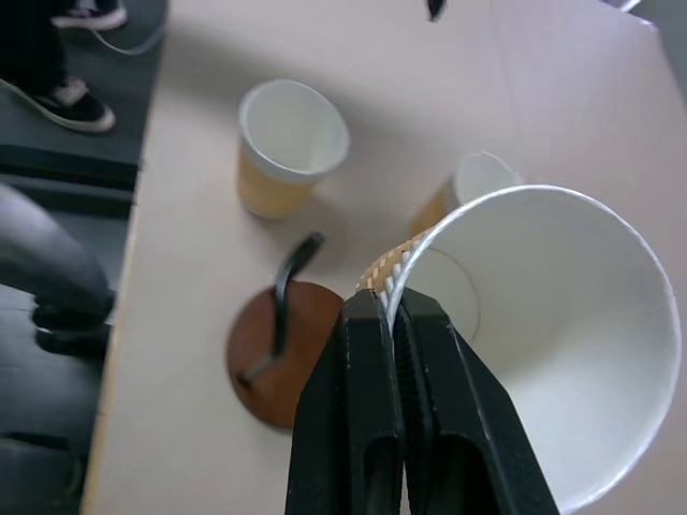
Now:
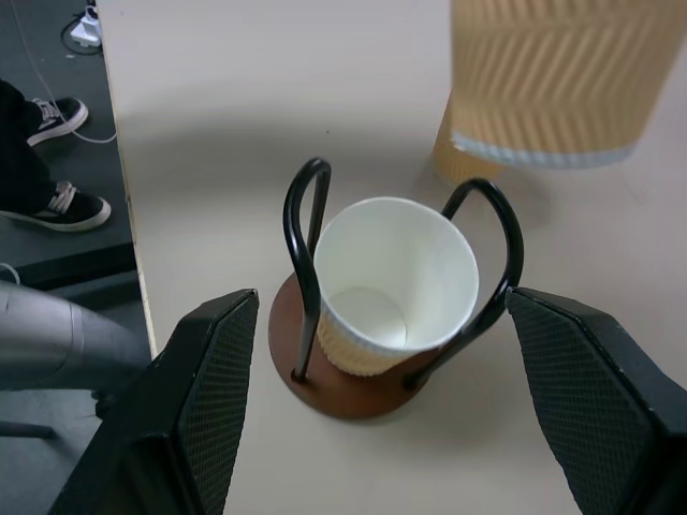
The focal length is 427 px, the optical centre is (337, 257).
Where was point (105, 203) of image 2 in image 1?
[110, 113]
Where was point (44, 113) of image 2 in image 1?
[82, 1]
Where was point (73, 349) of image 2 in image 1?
[35, 258]
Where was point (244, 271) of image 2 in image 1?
[220, 268]
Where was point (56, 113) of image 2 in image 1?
[94, 6]
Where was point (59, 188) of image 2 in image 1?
[68, 80]
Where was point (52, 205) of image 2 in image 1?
[54, 93]
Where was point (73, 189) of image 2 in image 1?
[82, 87]
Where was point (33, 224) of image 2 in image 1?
[31, 105]
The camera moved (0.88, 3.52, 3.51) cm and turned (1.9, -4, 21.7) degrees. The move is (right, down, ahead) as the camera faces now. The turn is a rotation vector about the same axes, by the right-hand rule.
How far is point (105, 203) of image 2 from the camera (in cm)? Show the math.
Match in image 1: (110, 113)
Lens distortion: small
Without the rotation = (110, 113) rotated by (-1.9, 4, -21.7) degrees = (115, 217)
Shift in y = 217 − 203 = 14 px
Pixels from centre = 217 − 257 = -40 px
Depth = (focal length × move down − pixels from centre × move ahead) / shift = (427 × 3.52 − (-40) × 3.51) / 14 = (1503.04 − (-140.4)) / 14 = 1643.44 / 14 = 117.4 cm
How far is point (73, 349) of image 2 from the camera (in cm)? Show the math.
Match in image 1: (35, 258)
Lens distortion: small
Without the rotation = (35, 258) rotated by (-1.9, 4, -21.7) degrees = (99, 373)
Shift in x = 99 − 73 = 26 px
Pixels from centre = 99 − 337 = -238 px
Depth = (focal length × move right − pixels from centre × move ahead) / shift = (427 × 0.88 − (-238) × 3.51) / 26 = (375.76 − (-835.38)) / 26 = 1211.14 / 26 = 46.6 cm
